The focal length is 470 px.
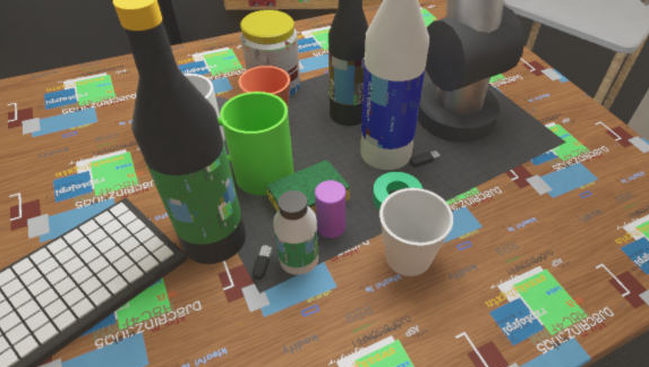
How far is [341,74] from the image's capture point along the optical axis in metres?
0.670

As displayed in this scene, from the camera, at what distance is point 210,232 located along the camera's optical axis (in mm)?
526

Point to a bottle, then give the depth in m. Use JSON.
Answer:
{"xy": [296, 233], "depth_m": 0.499}

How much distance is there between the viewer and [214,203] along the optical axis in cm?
50.1

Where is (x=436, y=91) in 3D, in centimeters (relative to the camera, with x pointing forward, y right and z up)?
(71.7, 17.4, 14.3)

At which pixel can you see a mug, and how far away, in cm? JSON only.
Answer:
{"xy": [257, 148], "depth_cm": 58.0}

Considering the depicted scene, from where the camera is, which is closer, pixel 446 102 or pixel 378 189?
pixel 378 189

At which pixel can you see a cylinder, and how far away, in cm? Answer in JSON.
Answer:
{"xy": [331, 208], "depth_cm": 54.7}

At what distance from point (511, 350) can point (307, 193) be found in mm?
303

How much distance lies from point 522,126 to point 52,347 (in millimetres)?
682

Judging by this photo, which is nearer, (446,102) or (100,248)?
(100,248)

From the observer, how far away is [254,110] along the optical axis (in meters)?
0.633

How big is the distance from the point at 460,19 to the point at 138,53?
0.404 m

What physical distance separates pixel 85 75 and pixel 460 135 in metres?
0.627

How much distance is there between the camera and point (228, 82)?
0.820m

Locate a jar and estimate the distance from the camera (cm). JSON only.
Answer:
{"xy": [271, 43], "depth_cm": 70.7}

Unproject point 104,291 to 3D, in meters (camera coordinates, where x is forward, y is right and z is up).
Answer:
(0.528, -0.234, -0.117)

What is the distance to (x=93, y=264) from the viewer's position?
55.3 cm

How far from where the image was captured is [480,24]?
60.0 cm

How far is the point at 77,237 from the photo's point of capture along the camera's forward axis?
0.580 meters

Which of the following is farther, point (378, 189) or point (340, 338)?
point (378, 189)
